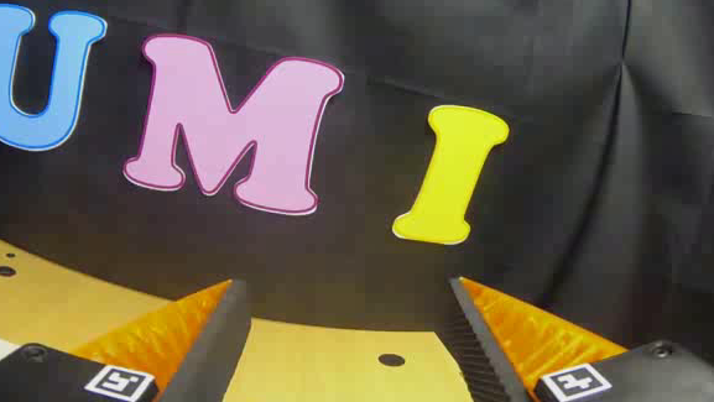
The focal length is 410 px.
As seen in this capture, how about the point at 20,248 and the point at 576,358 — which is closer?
the point at 576,358

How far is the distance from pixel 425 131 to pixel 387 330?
0.548 metres

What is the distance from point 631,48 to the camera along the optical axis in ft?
2.635

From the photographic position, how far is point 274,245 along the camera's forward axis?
2.558ft

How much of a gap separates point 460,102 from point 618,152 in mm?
464

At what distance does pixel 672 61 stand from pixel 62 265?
1.578 metres

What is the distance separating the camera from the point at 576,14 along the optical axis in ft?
2.522

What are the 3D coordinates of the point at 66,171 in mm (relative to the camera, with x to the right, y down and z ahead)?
(-578, -31, 643)

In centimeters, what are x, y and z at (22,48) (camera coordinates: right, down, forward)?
(-67.3, -29.1, 52.8)

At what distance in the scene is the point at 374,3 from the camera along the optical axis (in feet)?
2.163

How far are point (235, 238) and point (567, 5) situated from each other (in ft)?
3.171

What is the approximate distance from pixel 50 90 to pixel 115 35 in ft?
0.620

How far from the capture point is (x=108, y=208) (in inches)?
27.12

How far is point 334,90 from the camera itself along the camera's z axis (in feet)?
2.261

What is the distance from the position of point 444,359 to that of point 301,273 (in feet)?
1.272

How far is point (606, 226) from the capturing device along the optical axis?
0.853 metres

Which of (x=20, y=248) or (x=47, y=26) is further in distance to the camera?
(x=20, y=248)

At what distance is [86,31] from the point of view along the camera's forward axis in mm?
553

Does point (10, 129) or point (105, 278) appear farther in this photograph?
point (105, 278)

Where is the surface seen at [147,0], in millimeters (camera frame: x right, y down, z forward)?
(-392, -396, 568)

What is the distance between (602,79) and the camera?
824mm

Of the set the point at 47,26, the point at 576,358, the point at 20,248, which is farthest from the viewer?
the point at 20,248

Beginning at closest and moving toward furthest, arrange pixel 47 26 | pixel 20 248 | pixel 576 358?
pixel 576 358
pixel 47 26
pixel 20 248
